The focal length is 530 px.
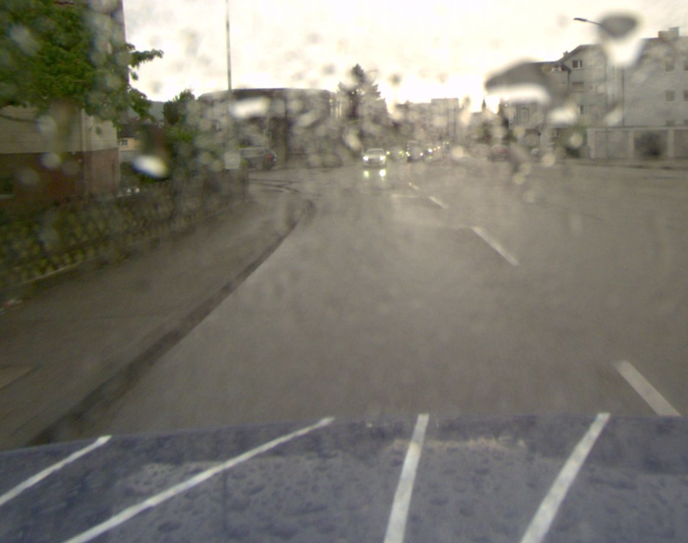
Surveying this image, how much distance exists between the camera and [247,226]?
1134cm

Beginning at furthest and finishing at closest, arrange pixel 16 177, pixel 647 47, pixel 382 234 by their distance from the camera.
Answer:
1. pixel 647 47
2. pixel 16 177
3. pixel 382 234

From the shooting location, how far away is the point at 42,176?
14987 millimetres

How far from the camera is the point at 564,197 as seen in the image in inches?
533

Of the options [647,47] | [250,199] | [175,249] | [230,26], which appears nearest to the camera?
[175,249]

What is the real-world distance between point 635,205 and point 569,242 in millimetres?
4661

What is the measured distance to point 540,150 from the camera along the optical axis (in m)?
52.8

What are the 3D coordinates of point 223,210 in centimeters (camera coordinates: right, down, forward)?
(-250, -139, 1204)

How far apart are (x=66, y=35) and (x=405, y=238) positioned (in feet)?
24.0

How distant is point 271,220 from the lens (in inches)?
475

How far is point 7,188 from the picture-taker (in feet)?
49.6

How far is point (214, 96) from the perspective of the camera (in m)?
59.2

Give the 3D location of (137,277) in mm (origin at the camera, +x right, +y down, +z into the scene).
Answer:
(-2510, 2, 7361)

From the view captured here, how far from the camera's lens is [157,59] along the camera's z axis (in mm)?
10219

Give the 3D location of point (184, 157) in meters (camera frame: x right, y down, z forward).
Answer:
(-4.56, -3.40, 16.19)

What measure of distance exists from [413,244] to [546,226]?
107 inches

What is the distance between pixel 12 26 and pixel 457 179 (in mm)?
16264

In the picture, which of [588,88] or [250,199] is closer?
[250,199]

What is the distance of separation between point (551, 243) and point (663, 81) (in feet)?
143

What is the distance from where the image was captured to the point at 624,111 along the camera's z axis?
42.3 metres

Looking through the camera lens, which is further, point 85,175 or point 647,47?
point 647,47

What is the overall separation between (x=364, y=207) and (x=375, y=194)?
4010mm

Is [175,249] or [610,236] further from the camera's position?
[175,249]
